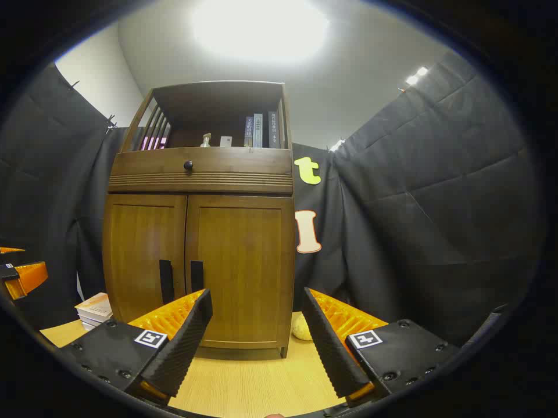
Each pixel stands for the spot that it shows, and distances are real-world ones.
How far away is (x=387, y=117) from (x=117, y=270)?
1.56 m

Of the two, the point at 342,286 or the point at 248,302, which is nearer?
the point at 248,302

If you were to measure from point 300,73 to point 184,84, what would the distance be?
1.44m

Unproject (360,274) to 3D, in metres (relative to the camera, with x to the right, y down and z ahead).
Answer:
(0.526, 0.466, 1.047)

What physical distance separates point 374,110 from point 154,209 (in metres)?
2.51

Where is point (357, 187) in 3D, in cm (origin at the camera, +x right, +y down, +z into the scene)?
(55.2, -16.8, 122.2)

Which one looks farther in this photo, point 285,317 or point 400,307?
point 400,307

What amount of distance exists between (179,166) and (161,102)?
1.801 feet

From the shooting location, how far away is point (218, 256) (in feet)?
1.40

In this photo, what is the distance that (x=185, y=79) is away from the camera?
140.6 cm

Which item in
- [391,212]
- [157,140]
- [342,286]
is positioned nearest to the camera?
[157,140]

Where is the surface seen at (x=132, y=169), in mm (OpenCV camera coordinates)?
(-426, -139, 415)

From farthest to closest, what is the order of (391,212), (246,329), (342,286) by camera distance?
(342,286) → (391,212) → (246,329)

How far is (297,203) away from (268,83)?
962mm

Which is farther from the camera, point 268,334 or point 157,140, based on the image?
point 157,140

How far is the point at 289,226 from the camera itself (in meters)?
0.48

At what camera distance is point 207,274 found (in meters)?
0.41

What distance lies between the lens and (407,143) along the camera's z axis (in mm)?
766

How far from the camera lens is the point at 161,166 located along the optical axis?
0.44 m

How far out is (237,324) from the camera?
403mm

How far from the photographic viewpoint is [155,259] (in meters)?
0.39

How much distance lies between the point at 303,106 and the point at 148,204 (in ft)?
6.65

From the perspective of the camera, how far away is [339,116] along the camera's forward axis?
1901 millimetres
